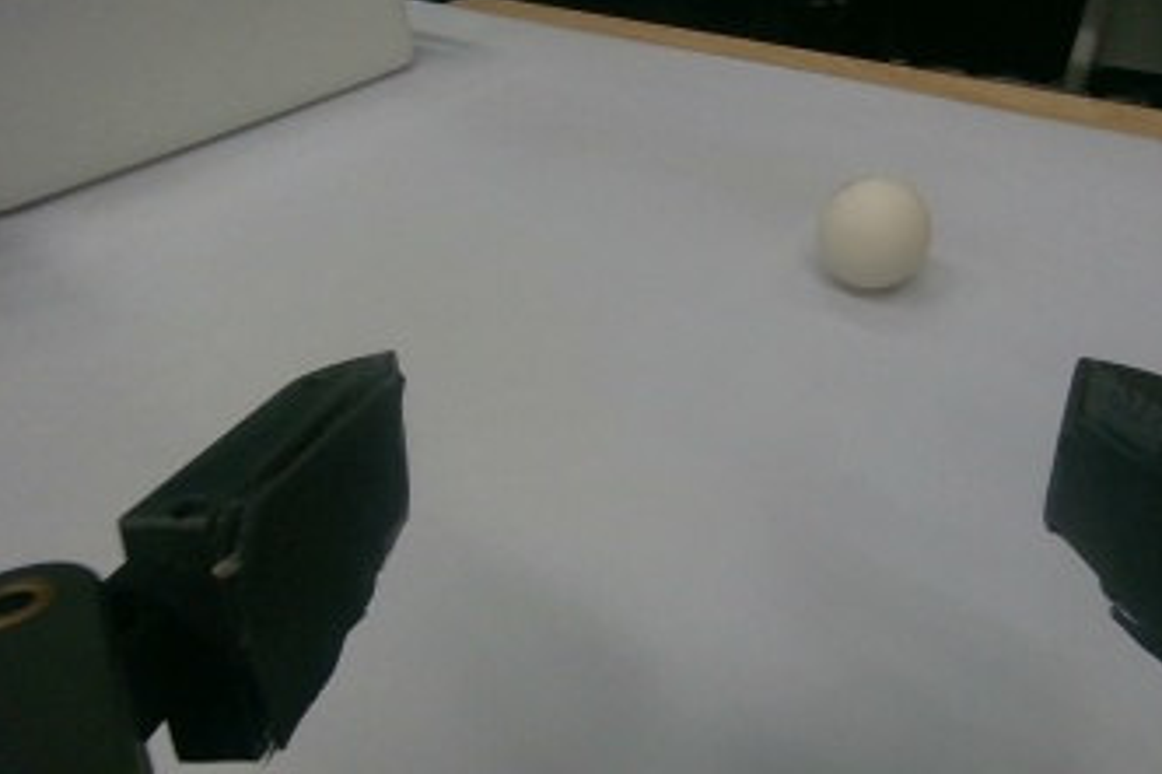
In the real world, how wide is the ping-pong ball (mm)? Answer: 37 mm
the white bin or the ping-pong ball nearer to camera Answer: the ping-pong ball
